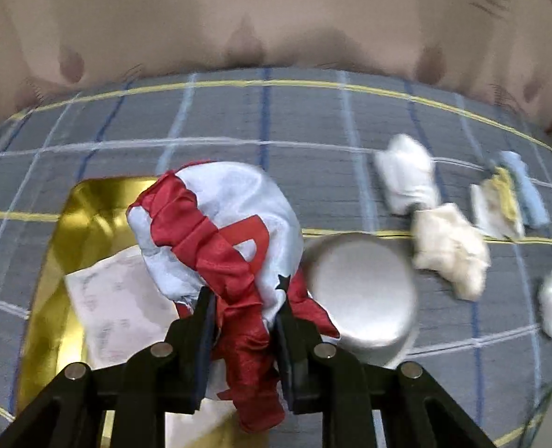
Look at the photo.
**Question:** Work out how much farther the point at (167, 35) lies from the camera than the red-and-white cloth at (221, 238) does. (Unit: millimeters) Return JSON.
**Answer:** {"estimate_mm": 195}

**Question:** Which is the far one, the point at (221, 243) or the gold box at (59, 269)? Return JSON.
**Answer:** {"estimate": "gold box at (59, 269)"}

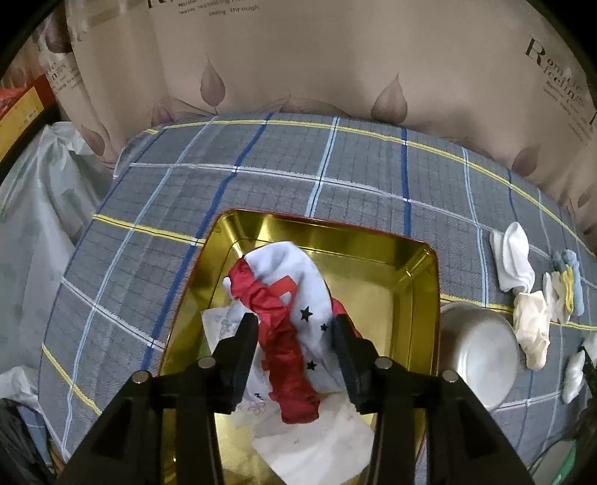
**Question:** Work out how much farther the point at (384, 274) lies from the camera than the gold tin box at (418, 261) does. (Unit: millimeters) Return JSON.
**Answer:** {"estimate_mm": 26}

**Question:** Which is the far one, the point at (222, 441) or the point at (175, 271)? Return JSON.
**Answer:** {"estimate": "point at (175, 271)"}

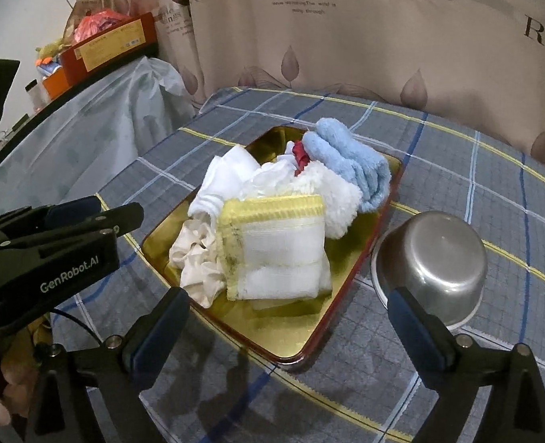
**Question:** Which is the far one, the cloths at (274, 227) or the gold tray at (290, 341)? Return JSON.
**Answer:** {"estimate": "gold tray"}

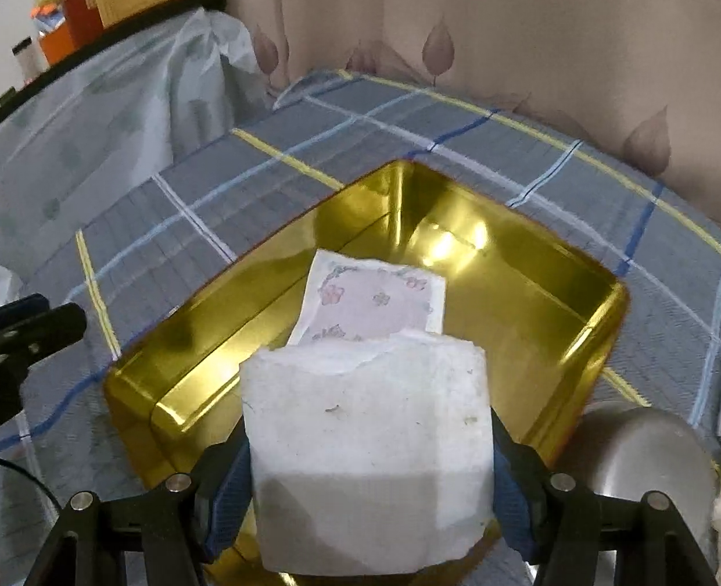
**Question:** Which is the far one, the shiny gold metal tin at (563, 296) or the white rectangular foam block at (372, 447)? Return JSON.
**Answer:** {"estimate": "shiny gold metal tin"}

